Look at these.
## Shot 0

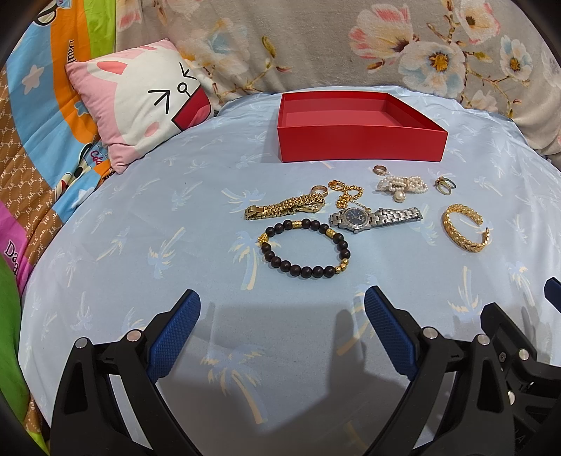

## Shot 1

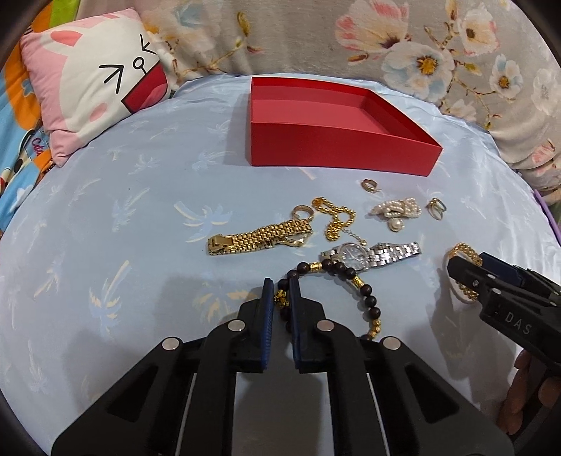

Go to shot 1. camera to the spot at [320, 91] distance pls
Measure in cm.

35.5 centimetres.

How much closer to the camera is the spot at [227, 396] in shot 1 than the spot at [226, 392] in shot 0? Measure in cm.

5.1 centimetres.

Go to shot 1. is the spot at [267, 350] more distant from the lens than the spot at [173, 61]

No.

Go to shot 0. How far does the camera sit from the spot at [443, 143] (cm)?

22.2 centimetres.

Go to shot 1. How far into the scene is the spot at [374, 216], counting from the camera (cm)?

18.0 centimetres.

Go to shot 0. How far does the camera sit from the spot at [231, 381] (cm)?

10.2 centimetres.

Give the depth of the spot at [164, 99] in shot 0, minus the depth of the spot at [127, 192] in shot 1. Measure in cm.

21.7 centimetres.

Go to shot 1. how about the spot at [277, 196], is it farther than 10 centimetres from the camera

Yes.

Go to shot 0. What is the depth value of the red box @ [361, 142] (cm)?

24.1 centimetres.

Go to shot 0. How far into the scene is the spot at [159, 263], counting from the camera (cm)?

17.3 centimetres.

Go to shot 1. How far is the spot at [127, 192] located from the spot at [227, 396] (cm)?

20.9 centimetres.

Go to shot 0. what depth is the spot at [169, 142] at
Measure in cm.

42.8 centimetres.

